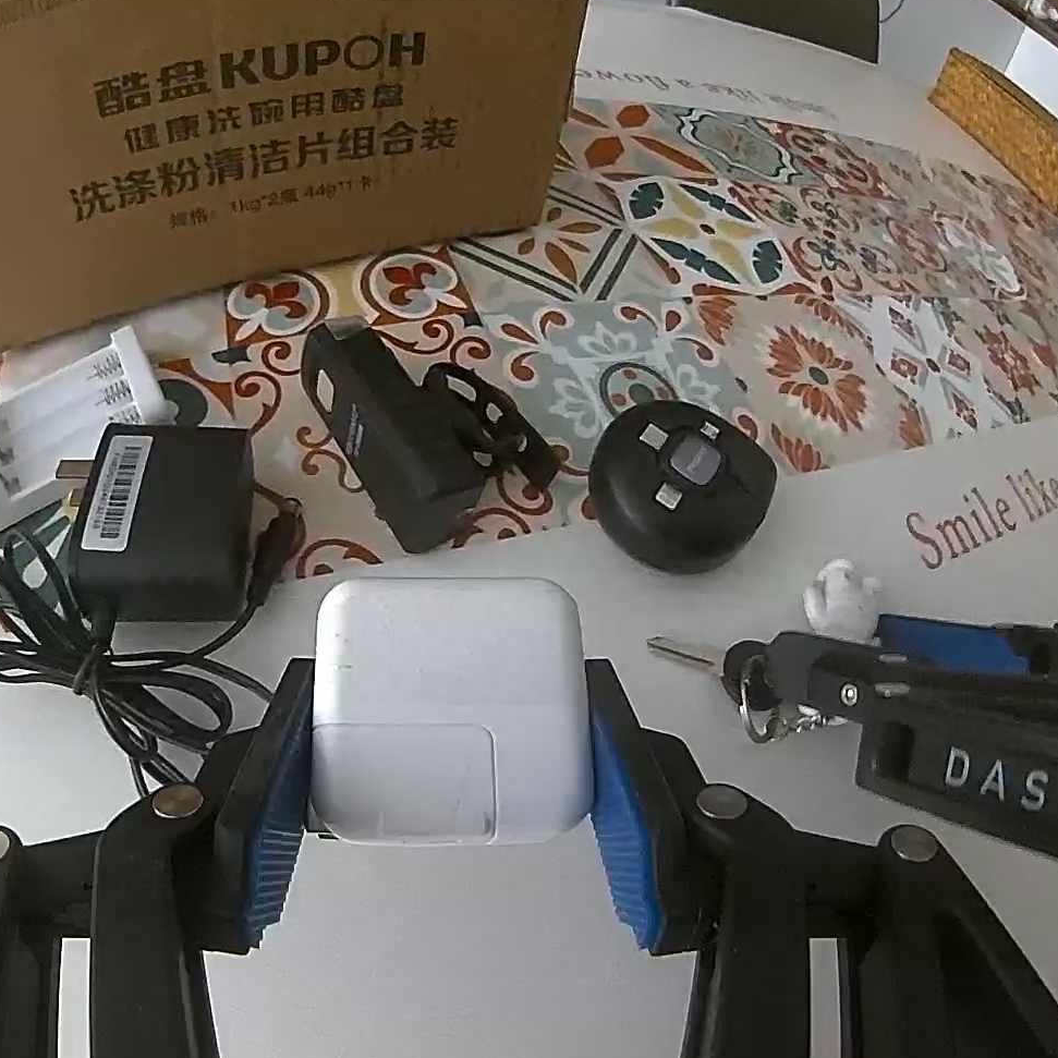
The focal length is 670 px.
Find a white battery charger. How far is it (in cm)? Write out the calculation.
Pixel: (452, 692)
Edges: (313, 710), (587, 710)
Span in pixels = 587 - 313 = 274 px
True span ≈ 4.3 cm
Distance = focal length × true span / span in pixels = 670 × 4.3 / 274 = 10.5 cm
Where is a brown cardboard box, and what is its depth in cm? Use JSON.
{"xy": [149, 93], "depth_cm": 15.7}
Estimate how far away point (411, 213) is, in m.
0.239
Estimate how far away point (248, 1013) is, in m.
0.120
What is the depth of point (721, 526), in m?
0.175
